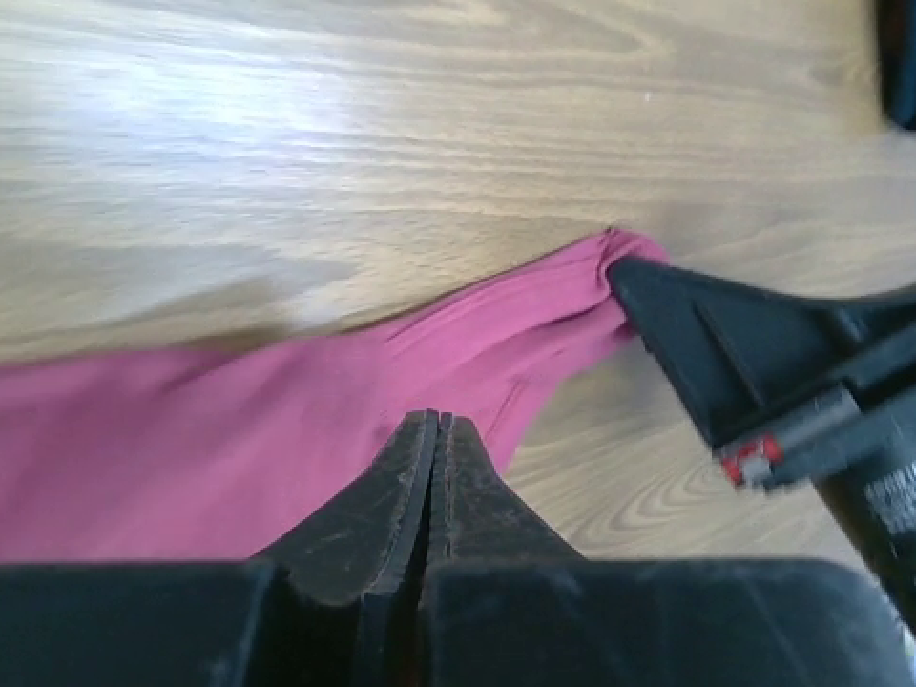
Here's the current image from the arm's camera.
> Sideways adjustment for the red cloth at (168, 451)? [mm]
71 mm left.
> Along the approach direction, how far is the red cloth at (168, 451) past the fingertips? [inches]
About 0.7 in, forward only.
